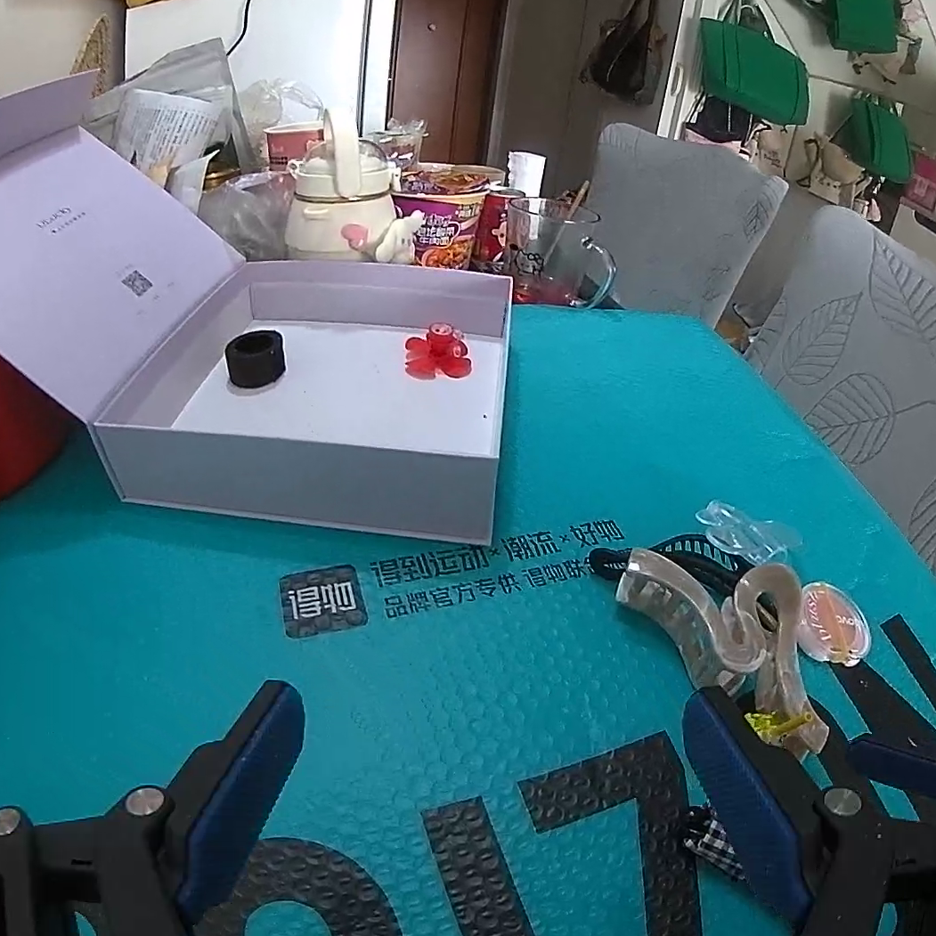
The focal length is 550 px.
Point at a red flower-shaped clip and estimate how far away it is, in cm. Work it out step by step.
Pixel: (443, 351)
Edges: (407, 353), (467, 349)
Span in pixels = √((467 - 407)² + (353 - 349)²) = 60 px
Actual span ≈ 4.4 cm
Distance = focal length × actual span / span in pixels = 550 × 4.4 / 60 = 40.3 cm
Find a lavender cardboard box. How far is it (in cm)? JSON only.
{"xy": [57, 254], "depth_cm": 22.7}
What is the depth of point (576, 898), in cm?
16.7
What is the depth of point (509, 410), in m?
0.363
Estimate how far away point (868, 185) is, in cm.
156.4
